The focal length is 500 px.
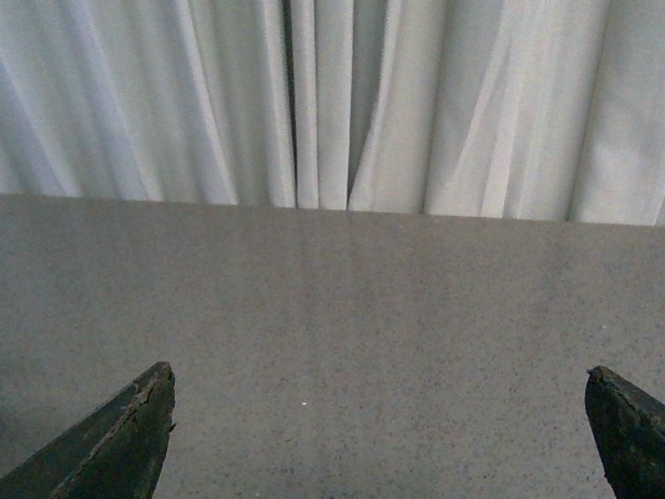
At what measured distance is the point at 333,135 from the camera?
618 mm

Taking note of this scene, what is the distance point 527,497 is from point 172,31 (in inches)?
24.01

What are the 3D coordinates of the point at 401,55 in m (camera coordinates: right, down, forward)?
(0.077, -0.217, 0.562)

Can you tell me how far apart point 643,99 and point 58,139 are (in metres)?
0.761

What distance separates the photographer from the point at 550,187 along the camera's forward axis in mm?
624

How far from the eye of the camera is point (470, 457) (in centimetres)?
33.4

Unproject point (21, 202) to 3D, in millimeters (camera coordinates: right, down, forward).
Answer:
(-469, -70, 754)

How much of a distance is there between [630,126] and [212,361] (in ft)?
1.634

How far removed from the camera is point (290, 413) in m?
0.376

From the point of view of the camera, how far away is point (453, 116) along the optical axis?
0.570 m

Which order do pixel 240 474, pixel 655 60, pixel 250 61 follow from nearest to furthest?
1. pixel 240 474
2. pixel 655 60
3. pixel 250 61

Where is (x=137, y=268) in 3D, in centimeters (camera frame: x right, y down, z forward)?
(-22.5, 2.3, 57.6)

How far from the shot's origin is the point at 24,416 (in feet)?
1.269

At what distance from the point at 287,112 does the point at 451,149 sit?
0.676 feet

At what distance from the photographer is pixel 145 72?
2.183 feet

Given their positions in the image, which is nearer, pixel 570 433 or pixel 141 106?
pixel 570 433

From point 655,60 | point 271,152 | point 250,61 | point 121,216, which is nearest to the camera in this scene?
point 655,60

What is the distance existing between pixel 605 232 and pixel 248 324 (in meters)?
0.441

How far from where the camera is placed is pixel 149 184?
2.431 feet

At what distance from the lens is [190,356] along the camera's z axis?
0.439m

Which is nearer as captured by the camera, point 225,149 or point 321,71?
point 321,71

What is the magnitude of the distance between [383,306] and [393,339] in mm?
52

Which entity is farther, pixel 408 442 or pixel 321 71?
pixel 321 71
